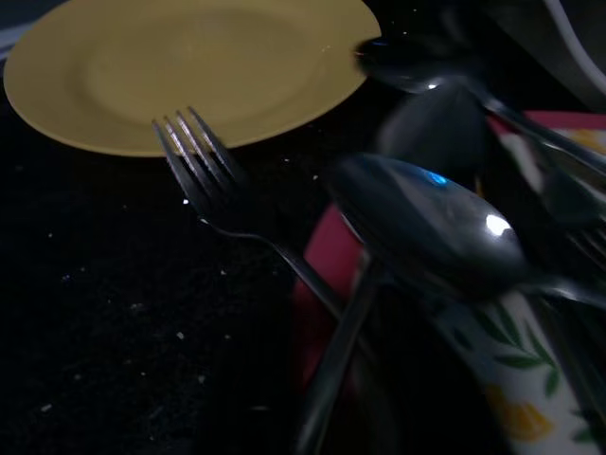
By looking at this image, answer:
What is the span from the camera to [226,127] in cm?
19.2

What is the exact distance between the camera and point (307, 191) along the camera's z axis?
0.175 meters

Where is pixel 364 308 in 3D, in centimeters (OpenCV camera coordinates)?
(1.4, 2.0, 9.5)

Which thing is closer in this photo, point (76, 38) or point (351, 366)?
point (351, 366)

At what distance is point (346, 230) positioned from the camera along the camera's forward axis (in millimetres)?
134

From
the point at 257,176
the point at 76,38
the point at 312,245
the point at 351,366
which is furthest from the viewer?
the point at 76,38

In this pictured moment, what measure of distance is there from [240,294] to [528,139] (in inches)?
4.81

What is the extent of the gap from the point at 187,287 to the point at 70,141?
9.2 cm

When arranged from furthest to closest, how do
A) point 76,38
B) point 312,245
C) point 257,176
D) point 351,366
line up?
point 76,38, point 257,176, point 312,245, point 351,366

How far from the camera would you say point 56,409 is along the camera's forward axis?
0.393ft

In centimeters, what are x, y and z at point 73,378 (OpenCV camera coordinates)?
(-7.7, 5.0, 12.5)

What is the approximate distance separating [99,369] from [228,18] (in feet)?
0.741

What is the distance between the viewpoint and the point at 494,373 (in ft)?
0.323

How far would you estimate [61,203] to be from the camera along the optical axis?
17.1 centimetres

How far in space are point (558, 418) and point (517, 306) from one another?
0.094ft

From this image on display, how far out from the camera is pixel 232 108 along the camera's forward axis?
20.4 cm

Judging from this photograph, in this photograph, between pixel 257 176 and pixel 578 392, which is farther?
pixel 257 176

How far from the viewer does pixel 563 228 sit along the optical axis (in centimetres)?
11.7

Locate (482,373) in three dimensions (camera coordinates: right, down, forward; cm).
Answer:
(4.6, 3.8, 9.9)

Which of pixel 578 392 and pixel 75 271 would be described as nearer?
pixel 578 392

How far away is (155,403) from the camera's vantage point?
119 millimetres

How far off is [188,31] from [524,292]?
0.818 ft

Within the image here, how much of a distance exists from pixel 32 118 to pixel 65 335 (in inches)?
4.59
